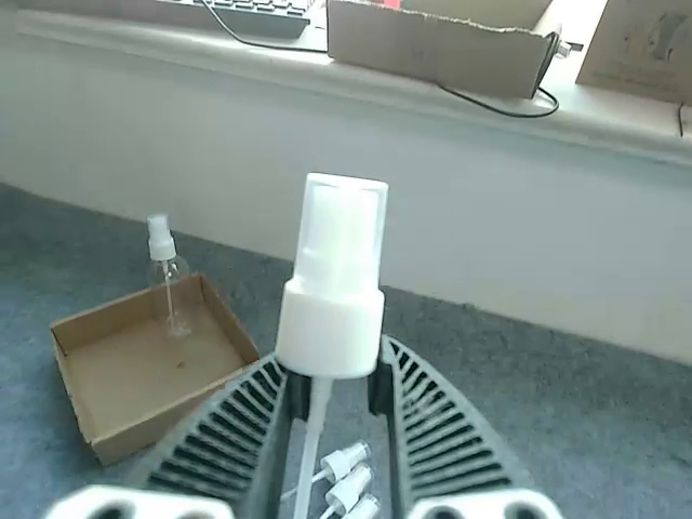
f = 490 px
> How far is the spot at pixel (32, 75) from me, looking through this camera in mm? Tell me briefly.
About 571 mm.
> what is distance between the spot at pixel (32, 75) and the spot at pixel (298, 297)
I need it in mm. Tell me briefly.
roughly 629 mm
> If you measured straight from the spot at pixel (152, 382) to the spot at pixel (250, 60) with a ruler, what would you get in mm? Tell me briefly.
About 319 mm.
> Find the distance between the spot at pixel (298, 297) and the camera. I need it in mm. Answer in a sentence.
The depth is 114 mm.
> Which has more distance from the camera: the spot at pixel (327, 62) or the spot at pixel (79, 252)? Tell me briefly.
Looks like the spot at pixel (79, 252).
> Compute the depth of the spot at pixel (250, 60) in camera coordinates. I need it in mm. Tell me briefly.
447 mm from the camera.
